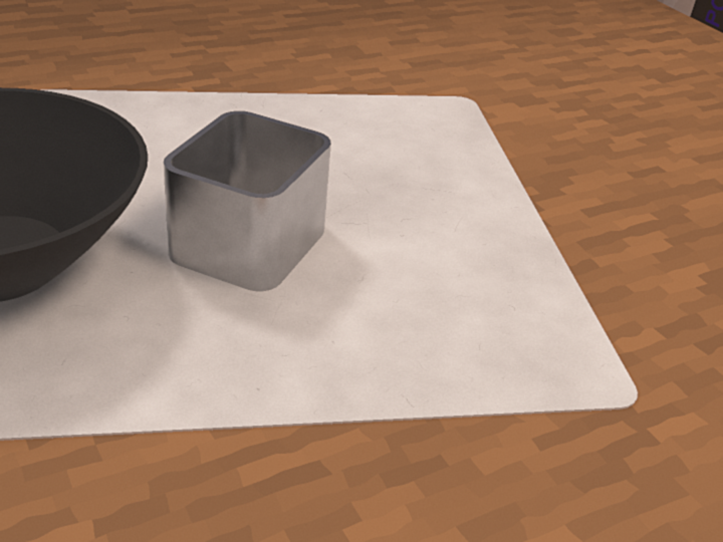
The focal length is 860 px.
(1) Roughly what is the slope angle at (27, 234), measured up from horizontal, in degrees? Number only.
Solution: 0
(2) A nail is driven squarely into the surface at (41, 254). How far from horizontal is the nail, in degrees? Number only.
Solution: 28
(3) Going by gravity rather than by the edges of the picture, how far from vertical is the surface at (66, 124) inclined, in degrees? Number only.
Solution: 32
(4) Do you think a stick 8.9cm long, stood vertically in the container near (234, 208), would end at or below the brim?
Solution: No
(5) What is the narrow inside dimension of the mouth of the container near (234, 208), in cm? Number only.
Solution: 5.5
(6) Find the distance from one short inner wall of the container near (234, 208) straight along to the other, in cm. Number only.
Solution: 6.5
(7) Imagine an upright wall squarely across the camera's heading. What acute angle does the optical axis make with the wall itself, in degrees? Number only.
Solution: 53
